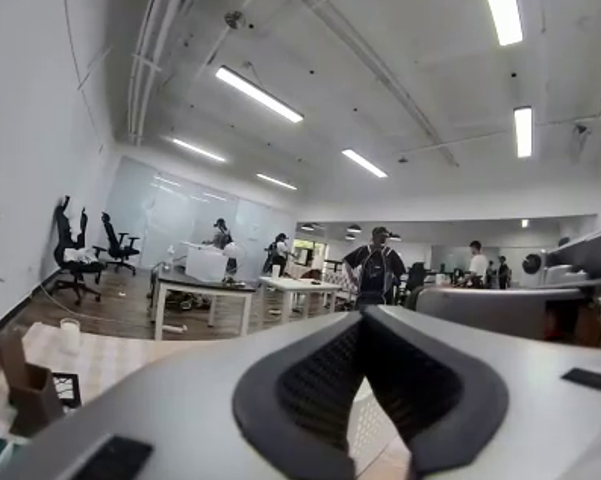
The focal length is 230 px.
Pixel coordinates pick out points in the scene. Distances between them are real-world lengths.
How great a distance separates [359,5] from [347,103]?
1846 millimetres

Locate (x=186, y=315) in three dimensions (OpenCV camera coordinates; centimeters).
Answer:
(-155.8, 104.9, 311.4)

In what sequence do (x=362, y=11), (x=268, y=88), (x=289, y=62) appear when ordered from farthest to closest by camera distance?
(x=268, y=88) > (x=289, y=62) > (x=362, y=11)

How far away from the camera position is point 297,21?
75.01 inches

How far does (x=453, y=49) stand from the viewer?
147.9 cm

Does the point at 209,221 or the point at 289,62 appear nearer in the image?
the point at 289,62

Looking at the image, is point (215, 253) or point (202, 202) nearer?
point (215, 253)

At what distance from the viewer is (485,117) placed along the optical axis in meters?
2.262

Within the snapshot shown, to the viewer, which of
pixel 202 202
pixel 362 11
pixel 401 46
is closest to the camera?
pixel 362 11

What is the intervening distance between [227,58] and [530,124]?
13.773 feet

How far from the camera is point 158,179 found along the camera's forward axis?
17.695ft

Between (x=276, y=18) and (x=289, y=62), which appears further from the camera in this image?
(x=289, y=62)

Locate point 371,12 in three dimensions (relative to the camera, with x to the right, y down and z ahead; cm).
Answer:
(55.5, -215.2, 143.0)

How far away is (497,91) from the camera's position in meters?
1.728

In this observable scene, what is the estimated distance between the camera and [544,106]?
59.71 inches

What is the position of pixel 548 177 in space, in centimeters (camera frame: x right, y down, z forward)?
(439.8, -92.5, 244.7)

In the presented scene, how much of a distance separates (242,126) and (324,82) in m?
2.708

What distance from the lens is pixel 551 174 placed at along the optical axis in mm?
2393

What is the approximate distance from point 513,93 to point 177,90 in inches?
226.59

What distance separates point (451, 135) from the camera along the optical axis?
3.006 m

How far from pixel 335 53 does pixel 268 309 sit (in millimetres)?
4217

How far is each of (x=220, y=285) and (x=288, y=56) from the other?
2901 mm

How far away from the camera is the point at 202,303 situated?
355.2cm
